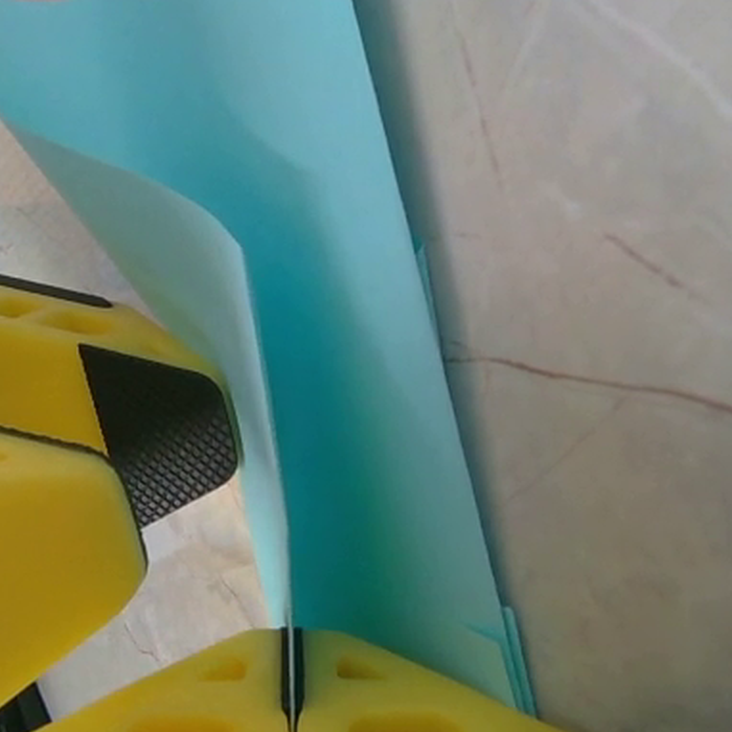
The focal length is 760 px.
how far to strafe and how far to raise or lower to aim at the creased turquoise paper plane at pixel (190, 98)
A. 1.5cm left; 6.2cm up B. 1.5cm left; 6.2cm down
A
